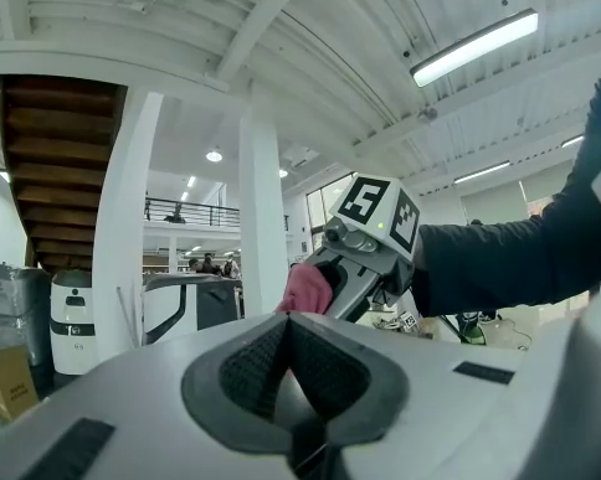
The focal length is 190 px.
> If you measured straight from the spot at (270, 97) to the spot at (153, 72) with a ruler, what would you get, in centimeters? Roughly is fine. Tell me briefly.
The distance from the spot at (270, 97) to the spot at (153, 72) is 98 centimeters.
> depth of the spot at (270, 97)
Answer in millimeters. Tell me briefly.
From the viewpoint of this photo, the spot at (270, 97) is 1379 millimeters away.
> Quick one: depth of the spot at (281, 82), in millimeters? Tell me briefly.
The distance between the lens and the spot at (281, 82) is 1328 millimeters.
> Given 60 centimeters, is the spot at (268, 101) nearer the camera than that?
No
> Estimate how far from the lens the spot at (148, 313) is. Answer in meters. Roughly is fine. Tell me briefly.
The camera sees the spot at (148, 313) at a depth of 1.05 meters.
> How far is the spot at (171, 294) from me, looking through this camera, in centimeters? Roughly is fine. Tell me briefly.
The spot at (171, 294) sits 112 centimeters from the camera.
